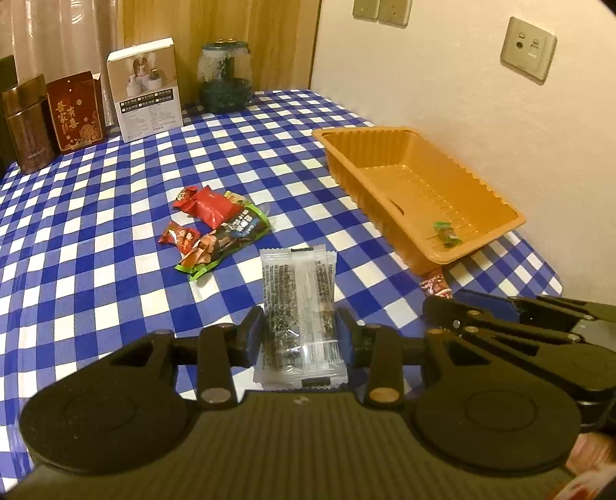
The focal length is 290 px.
Q1. Based on this photo, what's the distance between the white box at (144,89) and the surface at (408,59)?
A) 52 cm
B) 552 cm
C) 115 cm
D) 251 cm
A1. A)

Q2. Give me the range from the camera to the white box at (144,89).
A) 63 cm
B) 43 cm
A2. B)

Q3. How far does the red box at (77,112) lie from the point of view of this shot?
A) 176 cm
B) 40 cm
C) 84 cm
A3. B)

Q4. Please compute the straight-line distance between the surface at (169,24) and the red box at (77,112).
A) 41 cm
B) 28 cm
A4. B)

Q5. Where along the depth axis is the surface at (408,59), counting from the camera?
A) 14 cm
B) 46 cm
C) 86 cm
D) 25 cm
A5. B)

